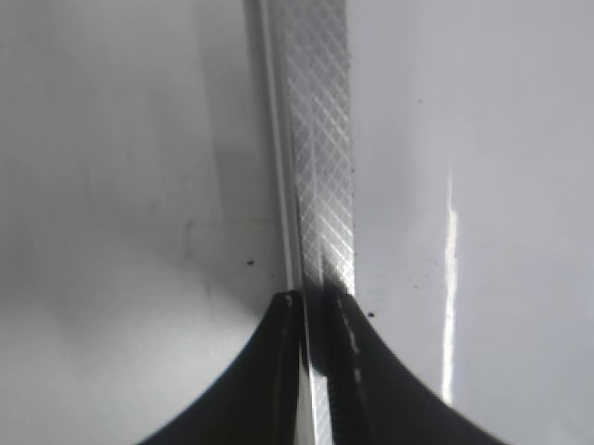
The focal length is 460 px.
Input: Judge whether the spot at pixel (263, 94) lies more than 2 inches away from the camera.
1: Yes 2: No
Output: 1: Yes
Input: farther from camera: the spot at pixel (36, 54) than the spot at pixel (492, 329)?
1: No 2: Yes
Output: 1: No
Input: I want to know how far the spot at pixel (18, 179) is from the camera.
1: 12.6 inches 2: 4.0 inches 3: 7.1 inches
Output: 2: 4.0 inches
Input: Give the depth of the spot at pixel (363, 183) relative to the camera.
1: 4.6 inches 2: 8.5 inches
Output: 1: 4.6 inches
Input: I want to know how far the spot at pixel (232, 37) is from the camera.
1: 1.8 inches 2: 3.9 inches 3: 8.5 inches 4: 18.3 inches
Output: 2: 3.9 inches
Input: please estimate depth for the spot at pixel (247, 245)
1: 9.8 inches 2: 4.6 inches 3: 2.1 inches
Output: 2: 4.6 inches
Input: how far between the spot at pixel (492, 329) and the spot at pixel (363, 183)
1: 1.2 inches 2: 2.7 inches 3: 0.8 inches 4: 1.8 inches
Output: 2: 2.7 inches
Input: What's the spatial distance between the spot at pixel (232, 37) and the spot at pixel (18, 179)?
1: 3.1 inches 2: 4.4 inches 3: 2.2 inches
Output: 3: 2.2 inches
